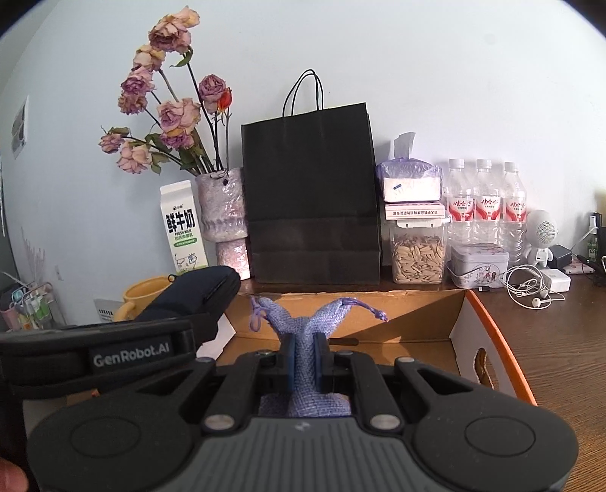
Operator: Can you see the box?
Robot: Yes
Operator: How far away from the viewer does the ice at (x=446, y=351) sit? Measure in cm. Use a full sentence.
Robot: I don't see any ice in this image.
